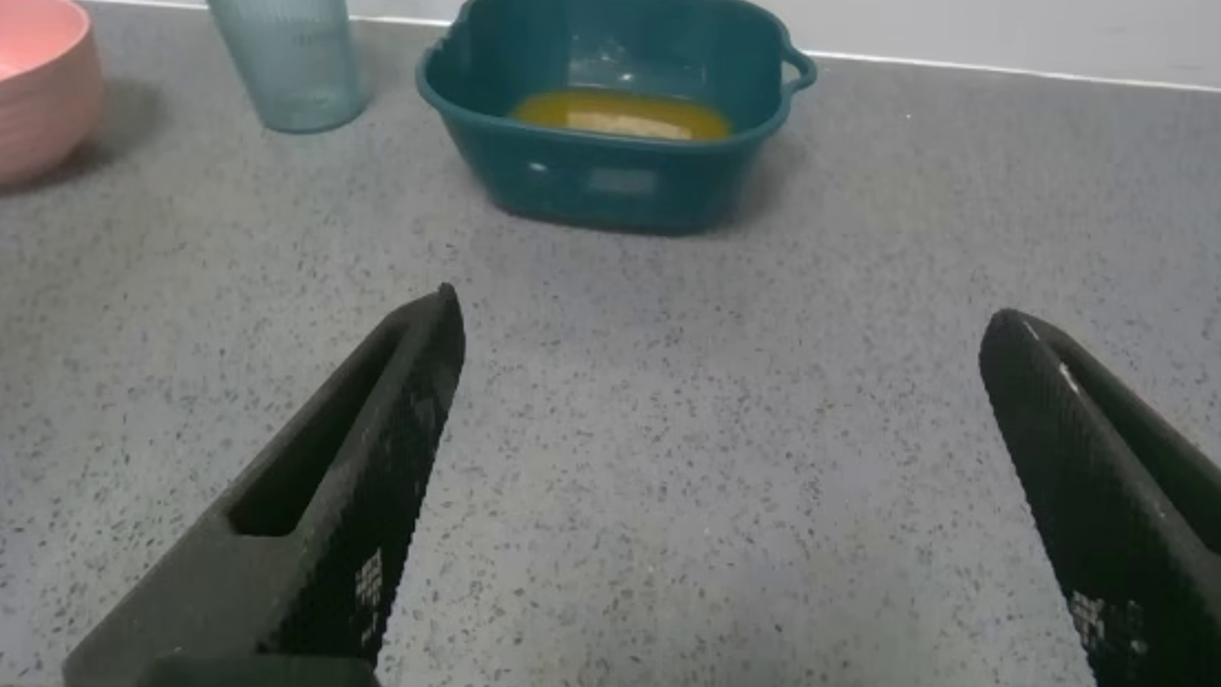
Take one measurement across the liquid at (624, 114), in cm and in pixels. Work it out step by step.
Actual size ≈ 14.9 cm
Edges: (520, 104), (727, 124)
Apparent size = √((727 − 520)² + (124 − 104)²) = 208 px
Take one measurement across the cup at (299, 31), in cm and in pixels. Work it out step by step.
Actual size ≈ 7.4 cm
Edges: (228, 47), (347, 22)
Apparent size = √((347 − 228)² + (47 − 22)²) = 122 px
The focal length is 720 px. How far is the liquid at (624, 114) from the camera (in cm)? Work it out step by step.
Distance = focal length × actual size / apparent size = 720 × 14.9 / 208 = 51.6 cm
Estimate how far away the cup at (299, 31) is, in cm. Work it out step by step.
Distance = focal length × actual size / apparent size = 720 × 7.4 / 122 = 43.7 cm
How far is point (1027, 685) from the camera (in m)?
0.261
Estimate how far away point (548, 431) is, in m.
0.328
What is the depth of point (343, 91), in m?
0.486
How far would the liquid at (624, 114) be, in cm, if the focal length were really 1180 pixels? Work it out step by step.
Distance = focal length × actual size / apparent size = 1180 × 14.9 / 208 = 84.5 cm
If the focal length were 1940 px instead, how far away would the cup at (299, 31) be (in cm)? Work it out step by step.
Distance = focal length × actual size / apparent size = 1940 × 7.4 / 122 = 117.7 cm
